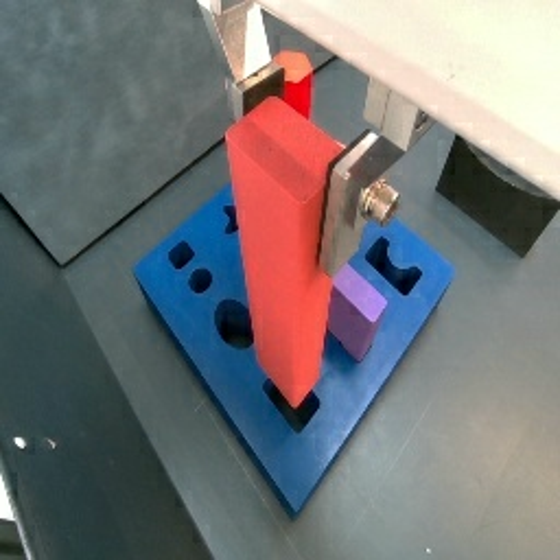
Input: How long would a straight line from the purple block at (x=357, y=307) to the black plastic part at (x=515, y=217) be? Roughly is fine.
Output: about 257 millimetres
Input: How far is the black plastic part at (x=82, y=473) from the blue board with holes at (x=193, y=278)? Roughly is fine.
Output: about 163 millimetres
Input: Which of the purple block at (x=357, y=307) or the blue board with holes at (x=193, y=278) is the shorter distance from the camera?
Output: the purple block
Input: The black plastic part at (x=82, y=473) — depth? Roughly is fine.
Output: about 215 millimetres
